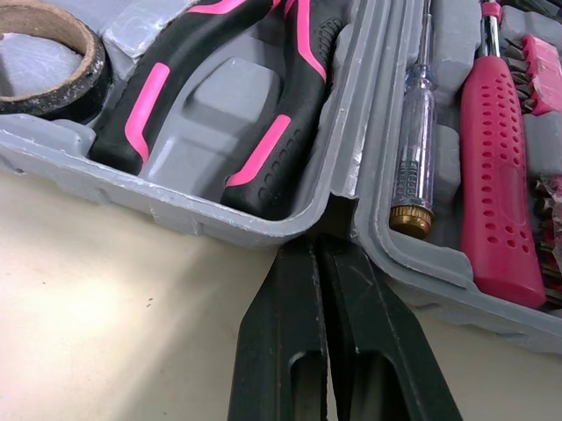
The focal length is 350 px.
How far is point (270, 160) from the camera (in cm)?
8.5
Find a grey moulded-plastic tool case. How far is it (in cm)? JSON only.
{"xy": [158, 206], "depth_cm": 7.9}
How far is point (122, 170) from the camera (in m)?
0.082
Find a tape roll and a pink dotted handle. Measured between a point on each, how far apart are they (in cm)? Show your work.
Tape roll: at (53, 53), depth ≈ 9.5 cm
Pink dotted handle: at (497, 167), depth ≈ 10.2 cm
Difference in the image plane ≈ 13.2 cm
Depth difference = 10.2 − 9.5 = 0.7 cm
Straight-line distance = √(difference in the image plane² + depth difference²) = √(13.2² + 0.7²) = 13.2 cm
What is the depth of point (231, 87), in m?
0.105
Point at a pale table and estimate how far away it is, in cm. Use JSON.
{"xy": [114, 325], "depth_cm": 8.7}
